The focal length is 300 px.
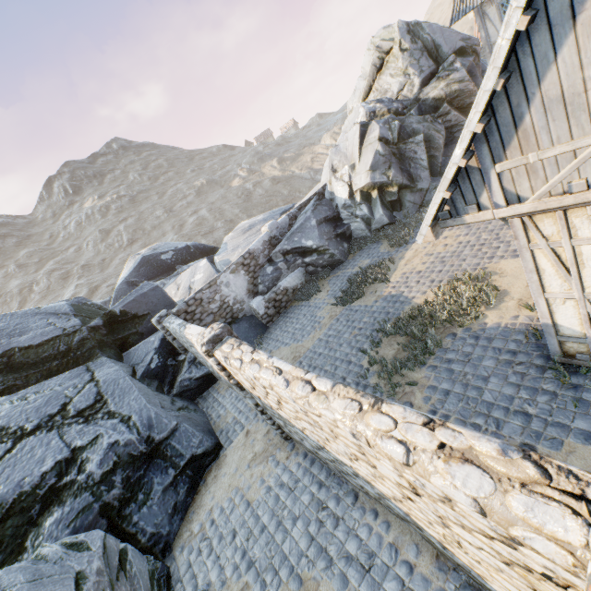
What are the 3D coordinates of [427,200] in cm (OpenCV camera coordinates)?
(589, -424, 1323)

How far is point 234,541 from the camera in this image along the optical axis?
5762 millimetres

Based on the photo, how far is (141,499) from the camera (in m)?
6.71

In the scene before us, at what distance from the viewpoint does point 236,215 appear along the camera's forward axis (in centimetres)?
4728

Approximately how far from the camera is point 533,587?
6.66 ft

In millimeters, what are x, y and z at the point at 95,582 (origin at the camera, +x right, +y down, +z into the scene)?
(-2854, 4094, 4219)

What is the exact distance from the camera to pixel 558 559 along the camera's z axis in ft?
4.70

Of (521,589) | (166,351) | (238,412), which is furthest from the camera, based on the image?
(166,351)

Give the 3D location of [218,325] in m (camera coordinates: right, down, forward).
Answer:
(-1.60, 0.62, 6.13)

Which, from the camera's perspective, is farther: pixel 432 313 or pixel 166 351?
pixel 166 351

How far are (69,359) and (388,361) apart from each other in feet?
35.0

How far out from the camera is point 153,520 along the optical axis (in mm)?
6602

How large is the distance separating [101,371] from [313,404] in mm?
8248

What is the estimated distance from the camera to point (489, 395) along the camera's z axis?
5.24 metres

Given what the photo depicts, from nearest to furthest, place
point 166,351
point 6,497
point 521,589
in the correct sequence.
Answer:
point 521,589 → point 6,497 → point 166,351

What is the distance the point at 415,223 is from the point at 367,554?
1154 centimetres

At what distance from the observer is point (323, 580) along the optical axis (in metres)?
4.45

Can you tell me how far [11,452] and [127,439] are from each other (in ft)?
8.10

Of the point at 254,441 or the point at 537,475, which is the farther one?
the point at 254,441

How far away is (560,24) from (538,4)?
0.26 metres

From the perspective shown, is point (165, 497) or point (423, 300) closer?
point (165, 497)

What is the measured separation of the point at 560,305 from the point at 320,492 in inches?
201

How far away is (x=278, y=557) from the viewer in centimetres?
507
